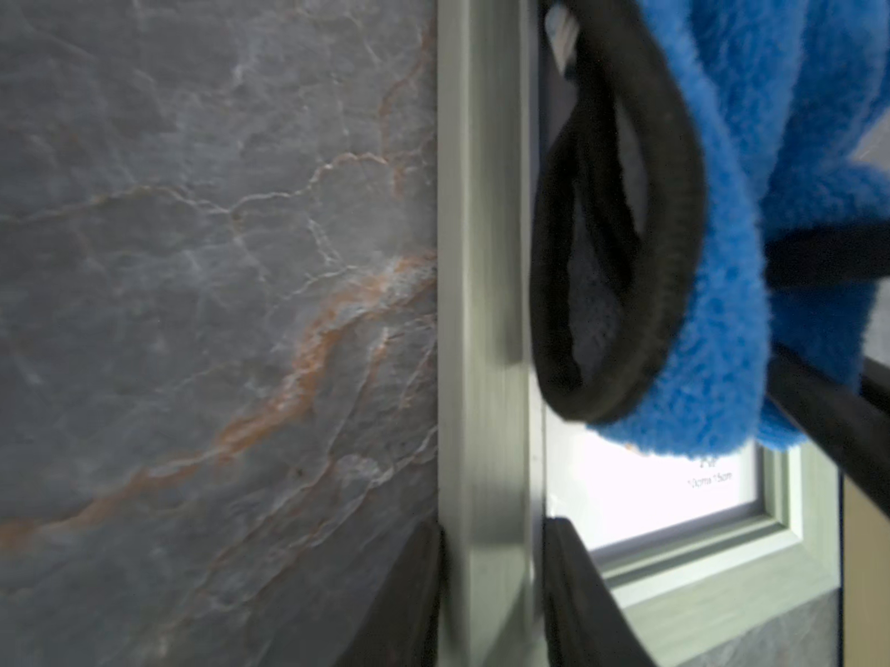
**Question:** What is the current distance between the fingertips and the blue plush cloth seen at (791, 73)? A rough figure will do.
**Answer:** about 111 mm

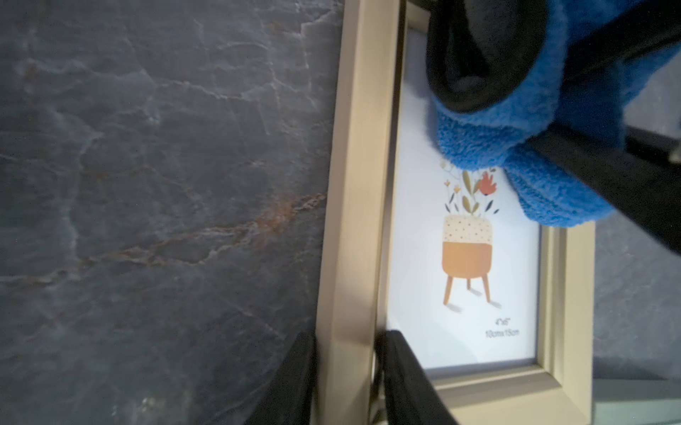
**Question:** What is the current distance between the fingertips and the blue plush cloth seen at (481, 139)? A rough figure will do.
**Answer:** about 92 mm

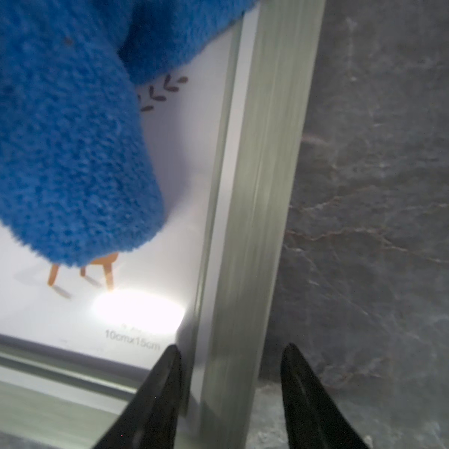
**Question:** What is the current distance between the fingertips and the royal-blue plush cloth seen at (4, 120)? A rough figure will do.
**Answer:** about 99 mm

